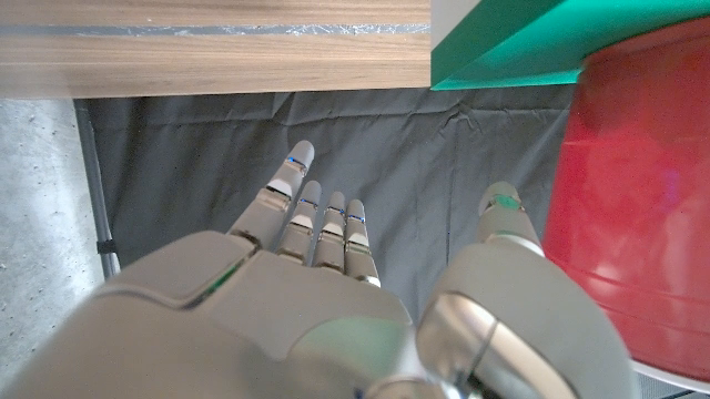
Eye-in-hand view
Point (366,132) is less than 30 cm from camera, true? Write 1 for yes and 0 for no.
0
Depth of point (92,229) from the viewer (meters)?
0.501 m.
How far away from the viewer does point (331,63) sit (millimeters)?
351 mm.
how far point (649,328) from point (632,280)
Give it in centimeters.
1.7 cm.
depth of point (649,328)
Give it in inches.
3.9 in.
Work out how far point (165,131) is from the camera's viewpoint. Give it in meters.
0.479 m.
